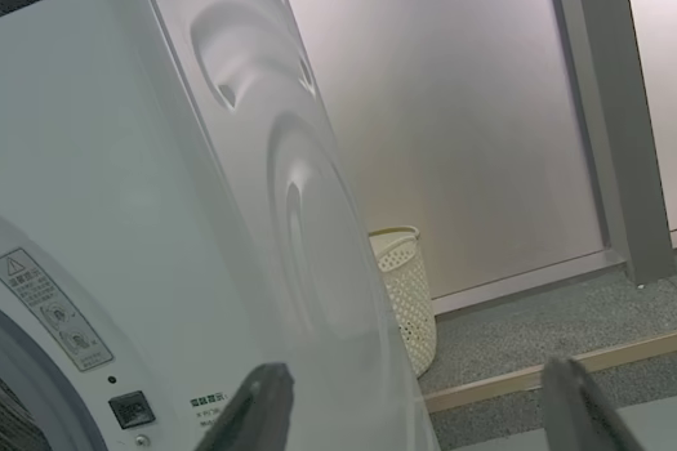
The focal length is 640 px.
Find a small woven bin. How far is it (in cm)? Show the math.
Position in the image: (395, 241)
Endpoints: (392, 229), (422, 372)
Span in pixels = √((422 − 392)² + (372 − 229)²) = 146 px
Actual span ≈ 26.7 cm
Depth = focal length × actual span ÷ span in pixels = 640 × 26.7 ÷ 146 = 117.0 cm
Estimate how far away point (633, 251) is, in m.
1.267
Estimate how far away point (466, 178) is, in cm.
137.3
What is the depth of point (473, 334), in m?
1.289
